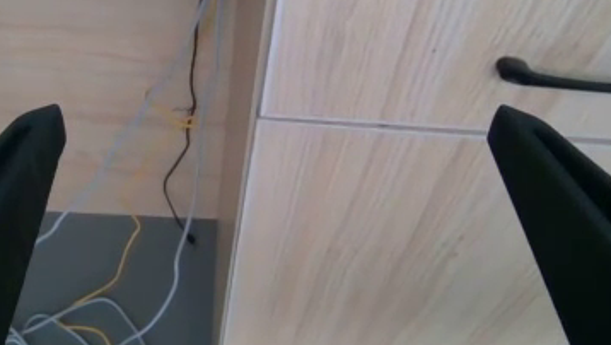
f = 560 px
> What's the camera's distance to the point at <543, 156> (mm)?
119
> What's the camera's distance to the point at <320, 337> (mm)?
712
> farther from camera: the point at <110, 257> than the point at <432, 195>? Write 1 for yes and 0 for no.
1
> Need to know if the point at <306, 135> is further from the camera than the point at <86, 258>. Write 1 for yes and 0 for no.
0
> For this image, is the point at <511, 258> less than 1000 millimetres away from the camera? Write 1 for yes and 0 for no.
1
